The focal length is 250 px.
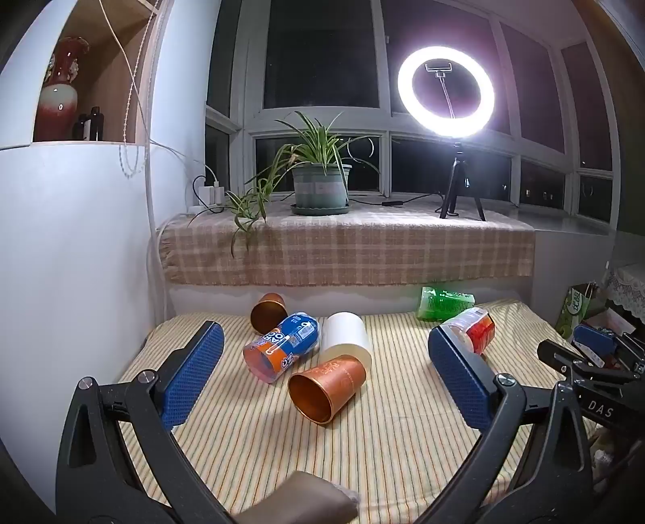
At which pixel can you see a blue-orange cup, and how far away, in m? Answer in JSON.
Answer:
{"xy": [282, 349], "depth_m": 0.319}

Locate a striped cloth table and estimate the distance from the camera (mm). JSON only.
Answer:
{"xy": [282, 452], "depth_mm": 207}

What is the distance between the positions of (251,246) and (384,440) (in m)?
0.402

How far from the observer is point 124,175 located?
351 mm

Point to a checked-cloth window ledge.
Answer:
[347, 250]

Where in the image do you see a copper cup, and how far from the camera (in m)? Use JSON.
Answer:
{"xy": [327, 387], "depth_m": 0.239}

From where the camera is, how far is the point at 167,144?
0.475 meters

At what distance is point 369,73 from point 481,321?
1212mm

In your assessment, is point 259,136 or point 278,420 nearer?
point 278,420

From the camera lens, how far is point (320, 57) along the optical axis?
958 millimetres

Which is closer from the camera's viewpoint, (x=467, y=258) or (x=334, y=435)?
(x=334, y=435)

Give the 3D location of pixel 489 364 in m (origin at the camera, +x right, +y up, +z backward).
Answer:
(0.272, -0.179, -0.312)

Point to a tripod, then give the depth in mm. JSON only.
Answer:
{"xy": [455, 176], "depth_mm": 511}

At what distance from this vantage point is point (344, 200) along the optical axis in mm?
581

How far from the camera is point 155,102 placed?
1.280ft

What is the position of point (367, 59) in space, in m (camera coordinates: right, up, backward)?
(0.220, 0.994, -0.953)

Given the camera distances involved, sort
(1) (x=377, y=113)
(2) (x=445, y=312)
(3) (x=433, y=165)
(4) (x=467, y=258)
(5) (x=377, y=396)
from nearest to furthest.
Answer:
(5) (x=377, y=396)
(2) (x=445, y=312)
(4) (x=467, y=258)
(1) (x=377, y=113)
(3) (x=433, y=165)

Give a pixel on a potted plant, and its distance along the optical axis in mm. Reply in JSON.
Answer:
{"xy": [321, 190], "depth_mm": 537}

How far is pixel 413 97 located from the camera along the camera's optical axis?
0.491 m

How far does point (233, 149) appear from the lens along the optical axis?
1.053 meters

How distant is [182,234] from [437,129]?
0.629 m

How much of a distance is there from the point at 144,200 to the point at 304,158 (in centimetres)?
37.2

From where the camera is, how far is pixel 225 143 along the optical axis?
1.019 meters
